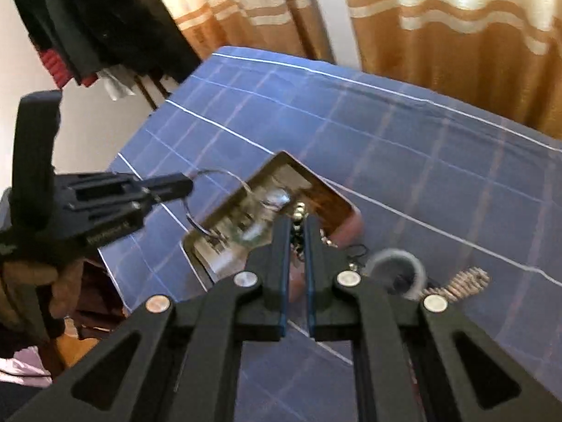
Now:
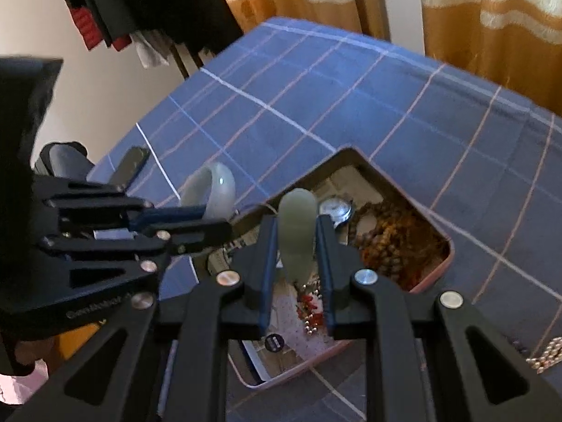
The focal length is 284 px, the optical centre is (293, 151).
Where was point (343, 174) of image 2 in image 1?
[282, 171]
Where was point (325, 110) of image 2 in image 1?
[267, 124]
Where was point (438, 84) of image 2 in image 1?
[354, 92]
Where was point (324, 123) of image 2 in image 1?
[266, 135]
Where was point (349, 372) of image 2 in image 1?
[304, 310]
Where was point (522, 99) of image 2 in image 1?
[425, 92]
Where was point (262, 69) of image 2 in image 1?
[216, 96]
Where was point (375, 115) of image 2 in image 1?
[304, 123]
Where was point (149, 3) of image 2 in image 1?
[112, 41]
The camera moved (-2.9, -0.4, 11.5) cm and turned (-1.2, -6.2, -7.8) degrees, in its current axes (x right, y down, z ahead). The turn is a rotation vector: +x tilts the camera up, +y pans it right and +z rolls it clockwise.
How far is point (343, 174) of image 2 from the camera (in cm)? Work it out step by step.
Match in image 1: (282, 171)
Lens distortion: small
Without the rotation = (282, 171) rotated by (1.2, 6.2, 7.8) degrees = (310, 165)
Parallax in x = 310 - 343 = -33 px
Pixels from centre = 310 - 293 = 17 px
Depth = (focal length * move right - pixels from centre * move ahead) / parallax = (284 * (-2.9) - 17 * 11.5) / (-33) = (-823.6 - 195.5) / (-33) = -1019.1 / (-33) = 30.9 cm
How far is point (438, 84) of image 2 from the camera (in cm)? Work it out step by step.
Match in image 1: (354, 92)
Lens distortion: too large to triangulate
Estimated depth: about 33.0 cm
